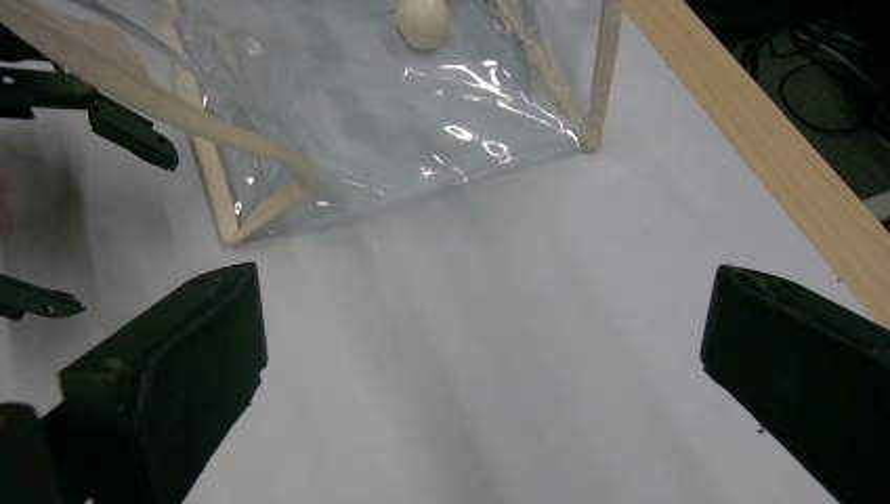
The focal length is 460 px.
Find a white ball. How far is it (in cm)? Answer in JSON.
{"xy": [418, 36], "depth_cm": 34.3}
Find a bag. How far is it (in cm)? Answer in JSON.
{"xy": [341, 120], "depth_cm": 30.3}
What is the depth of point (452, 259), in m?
0.270
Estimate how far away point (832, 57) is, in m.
1.402
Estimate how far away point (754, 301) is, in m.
0.076
